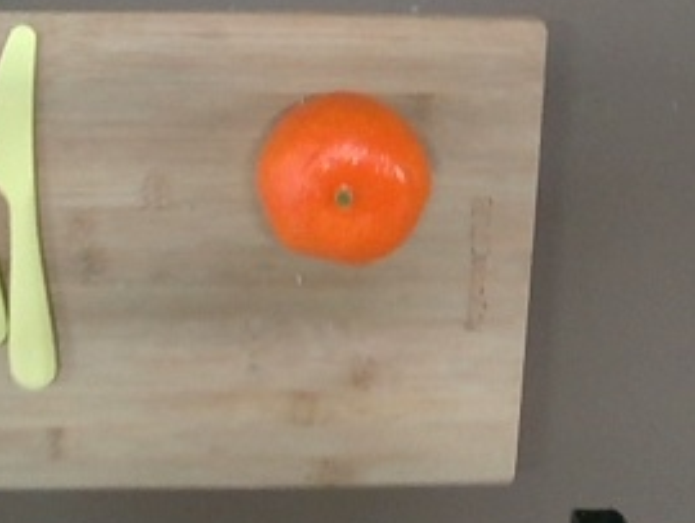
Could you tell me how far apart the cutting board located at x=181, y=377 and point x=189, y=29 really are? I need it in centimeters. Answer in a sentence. The distance is about 17.0 cm.
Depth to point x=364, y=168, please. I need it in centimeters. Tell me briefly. 40.6 cm.
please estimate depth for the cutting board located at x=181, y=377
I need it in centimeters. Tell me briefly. 49.7 cm.
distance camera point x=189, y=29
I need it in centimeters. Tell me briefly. 43.8 cm from the camera.
